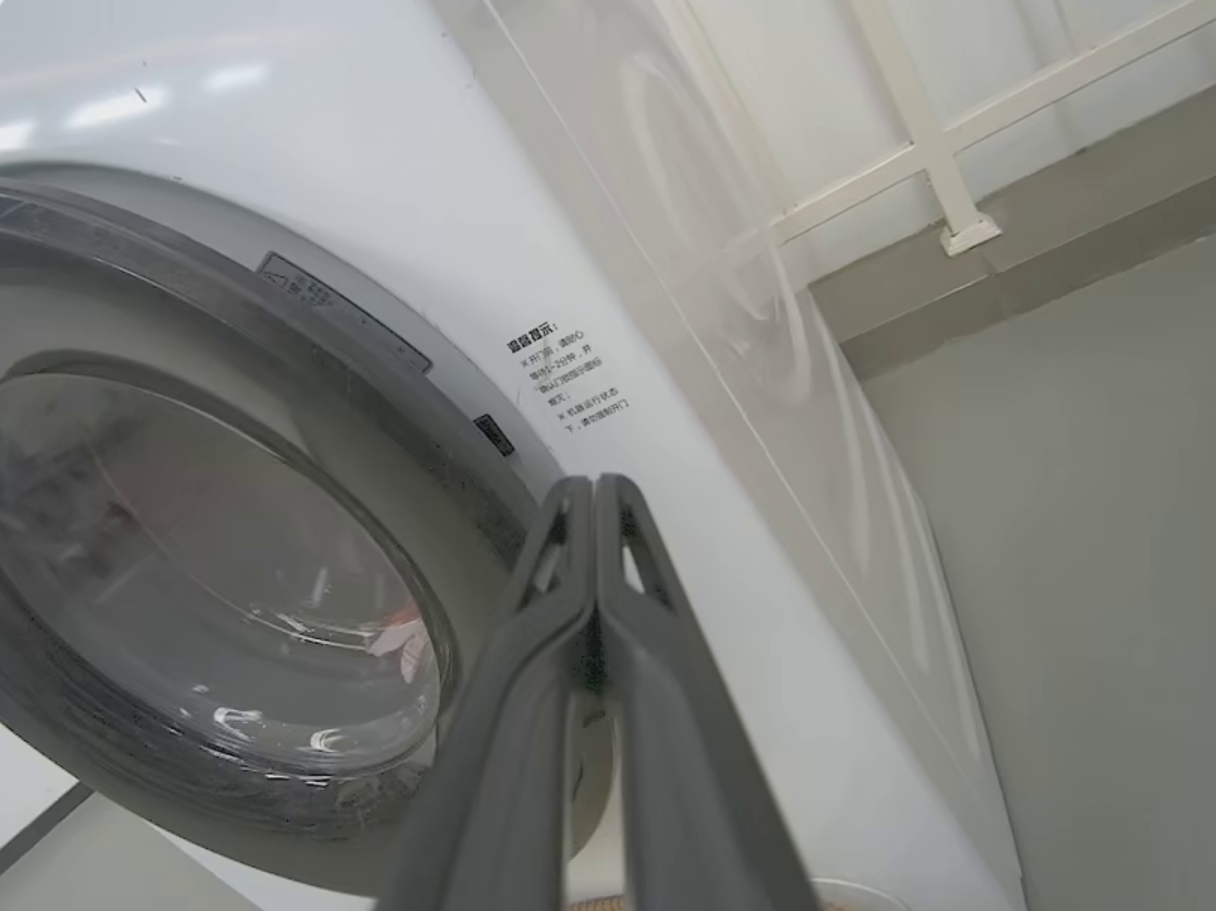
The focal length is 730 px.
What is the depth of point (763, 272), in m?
0.497
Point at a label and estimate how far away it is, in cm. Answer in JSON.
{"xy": [563, 362], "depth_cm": 27.9}
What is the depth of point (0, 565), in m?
0.443
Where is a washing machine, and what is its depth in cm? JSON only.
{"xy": [189, 216], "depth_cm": 26.6}
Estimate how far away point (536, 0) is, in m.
0.317
